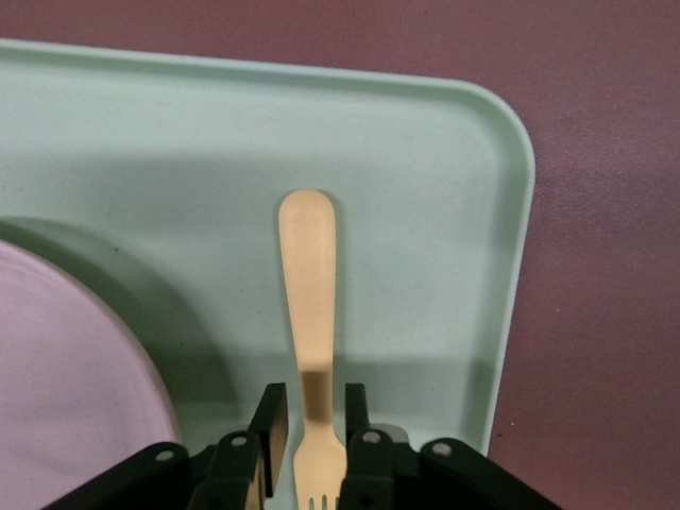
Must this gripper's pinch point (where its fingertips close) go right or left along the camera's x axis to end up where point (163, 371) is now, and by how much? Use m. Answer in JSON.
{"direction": "left", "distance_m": 0.068}

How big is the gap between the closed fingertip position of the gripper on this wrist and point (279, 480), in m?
0.050

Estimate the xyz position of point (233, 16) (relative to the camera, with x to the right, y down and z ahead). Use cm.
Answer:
(-4.1, -9.1, 15.4)

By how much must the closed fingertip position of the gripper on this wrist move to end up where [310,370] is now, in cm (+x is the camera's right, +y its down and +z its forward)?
(-0.2, -1.4, 0.1)

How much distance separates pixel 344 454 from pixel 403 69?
0.158m

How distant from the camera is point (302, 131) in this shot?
15.9 centimetres

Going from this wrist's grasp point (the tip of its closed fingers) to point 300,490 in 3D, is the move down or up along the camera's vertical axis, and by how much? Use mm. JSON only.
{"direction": "down", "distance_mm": 42}

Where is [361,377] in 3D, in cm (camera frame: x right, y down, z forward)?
(0.8, 5.2, 17.6)

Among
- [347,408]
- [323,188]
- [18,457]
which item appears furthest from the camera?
[18,457]

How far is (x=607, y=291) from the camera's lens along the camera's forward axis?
6.62 inches

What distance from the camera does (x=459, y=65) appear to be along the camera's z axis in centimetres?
15.5

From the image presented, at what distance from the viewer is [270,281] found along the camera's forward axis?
0.170 meters

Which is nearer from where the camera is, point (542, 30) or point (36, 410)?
point (542, 30)

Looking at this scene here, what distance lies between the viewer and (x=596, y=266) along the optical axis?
16.7cm

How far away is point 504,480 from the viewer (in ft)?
0.317

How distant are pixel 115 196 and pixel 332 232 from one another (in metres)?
0.090

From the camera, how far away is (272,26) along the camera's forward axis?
15.4 centimetres

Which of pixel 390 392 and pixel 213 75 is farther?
pixel 390 392

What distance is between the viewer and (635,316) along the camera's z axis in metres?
0.170

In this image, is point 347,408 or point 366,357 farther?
point 366,357

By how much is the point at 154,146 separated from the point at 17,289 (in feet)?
0.279

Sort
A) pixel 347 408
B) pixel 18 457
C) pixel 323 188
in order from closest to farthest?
pixel 347 408 < pixel 323 188 < pixel 18 457

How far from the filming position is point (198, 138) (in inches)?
6.32

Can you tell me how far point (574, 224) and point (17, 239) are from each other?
0.229 metres

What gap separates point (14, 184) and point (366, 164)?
0.143m

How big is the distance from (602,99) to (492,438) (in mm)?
147

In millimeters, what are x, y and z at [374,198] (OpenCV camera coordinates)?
(13, -23, 163)
